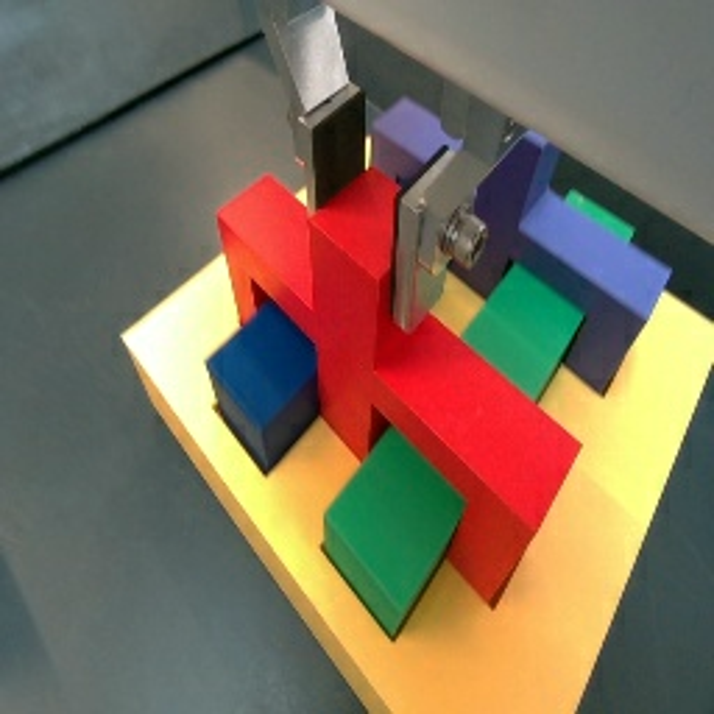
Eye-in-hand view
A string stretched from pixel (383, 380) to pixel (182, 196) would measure 27.8 centimetres.
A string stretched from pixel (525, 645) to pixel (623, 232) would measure 16.8 centimetres.
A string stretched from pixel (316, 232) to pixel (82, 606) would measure 19.1 centimetres.
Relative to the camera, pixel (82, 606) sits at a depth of 21.5 centimetres.
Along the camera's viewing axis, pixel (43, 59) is 37.0 centimetres out.
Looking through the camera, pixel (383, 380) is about 14.5 centimetres away.
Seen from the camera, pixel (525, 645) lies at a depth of 16.3 centimetres.
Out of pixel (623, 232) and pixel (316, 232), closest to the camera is pixel (316, 232).
